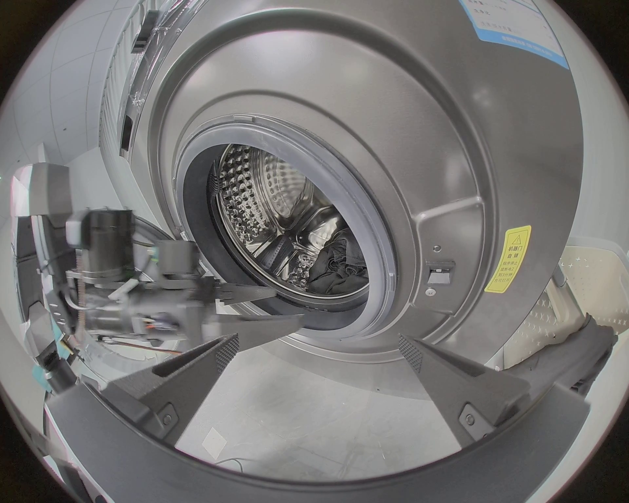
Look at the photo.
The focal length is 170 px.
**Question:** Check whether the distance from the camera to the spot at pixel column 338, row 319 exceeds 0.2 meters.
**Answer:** Yes.

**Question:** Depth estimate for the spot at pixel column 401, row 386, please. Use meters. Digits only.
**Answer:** 0.278

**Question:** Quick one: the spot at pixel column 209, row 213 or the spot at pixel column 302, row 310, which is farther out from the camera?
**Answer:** spot at pixel column 302, row 310

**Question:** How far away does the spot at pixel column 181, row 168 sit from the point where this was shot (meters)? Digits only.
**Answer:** 0.155

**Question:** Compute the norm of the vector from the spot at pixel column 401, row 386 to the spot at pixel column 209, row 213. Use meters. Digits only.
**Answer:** 0.515

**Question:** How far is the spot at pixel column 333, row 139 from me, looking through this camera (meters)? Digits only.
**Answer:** 0.089

